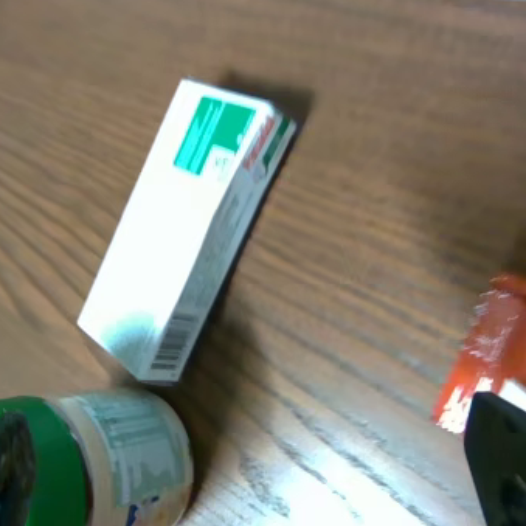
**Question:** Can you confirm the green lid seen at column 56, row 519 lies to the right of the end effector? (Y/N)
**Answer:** N

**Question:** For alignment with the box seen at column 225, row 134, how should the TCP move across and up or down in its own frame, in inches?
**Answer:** 0.2 inches to the left, 1.4 inches up

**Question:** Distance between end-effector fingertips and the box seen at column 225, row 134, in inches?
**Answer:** About 5.2 inches

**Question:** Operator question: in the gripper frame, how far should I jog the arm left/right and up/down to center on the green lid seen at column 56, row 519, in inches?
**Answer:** 2.1 inches to the left, 2.4 inches down

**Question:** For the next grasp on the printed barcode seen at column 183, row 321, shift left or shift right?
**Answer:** Left

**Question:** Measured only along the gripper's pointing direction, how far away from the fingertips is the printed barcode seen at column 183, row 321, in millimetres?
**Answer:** About 104 millimetres

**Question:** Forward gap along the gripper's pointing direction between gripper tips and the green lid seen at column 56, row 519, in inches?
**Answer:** About 1.3 inches

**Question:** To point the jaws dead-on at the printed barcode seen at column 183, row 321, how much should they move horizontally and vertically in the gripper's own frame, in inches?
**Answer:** 0.9 inches to the left, 1.4 inches down

